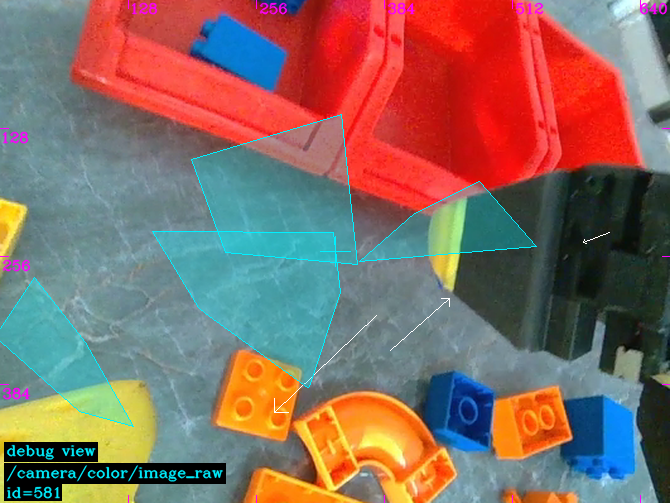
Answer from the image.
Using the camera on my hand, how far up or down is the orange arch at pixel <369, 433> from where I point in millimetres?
121 millimeters down
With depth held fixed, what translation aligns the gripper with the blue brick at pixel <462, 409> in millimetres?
38 millimeters right, then 138 millimeters down
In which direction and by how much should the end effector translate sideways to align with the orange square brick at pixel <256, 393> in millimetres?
58 millimeters left
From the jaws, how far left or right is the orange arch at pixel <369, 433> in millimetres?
11 millimeters left
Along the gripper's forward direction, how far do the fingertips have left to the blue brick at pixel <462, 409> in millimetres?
approximately 129 millimeters
